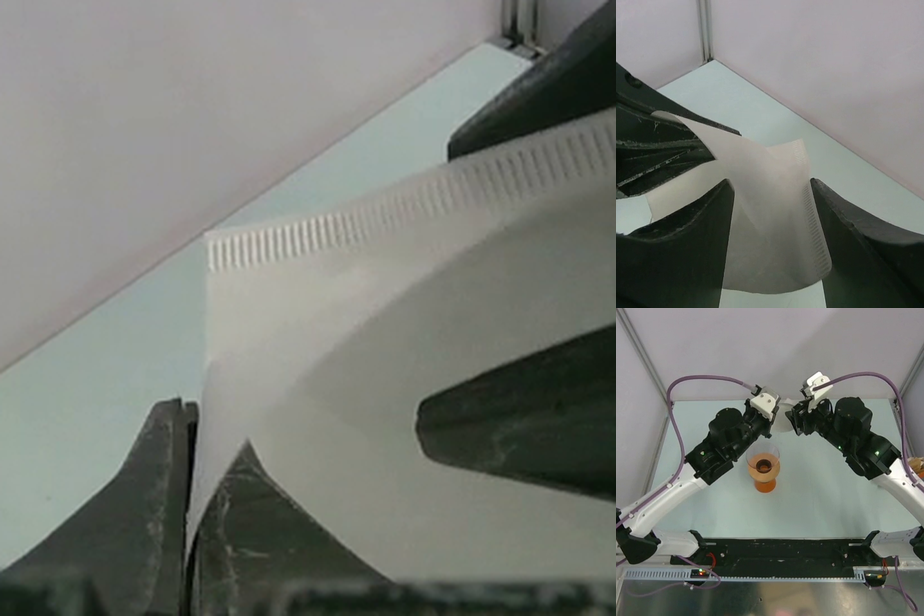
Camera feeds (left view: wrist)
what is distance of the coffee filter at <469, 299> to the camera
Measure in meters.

Roughly 0.143 meters

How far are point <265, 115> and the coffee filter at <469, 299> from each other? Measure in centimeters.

Roughly 65.2 centimeters

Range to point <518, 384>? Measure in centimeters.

Roughly 11.4 centimeters

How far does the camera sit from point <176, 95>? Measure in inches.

Roughly 27.3 inches

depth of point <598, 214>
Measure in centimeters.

Roughly 13.8 centimeters

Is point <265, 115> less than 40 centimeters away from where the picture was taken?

Nope

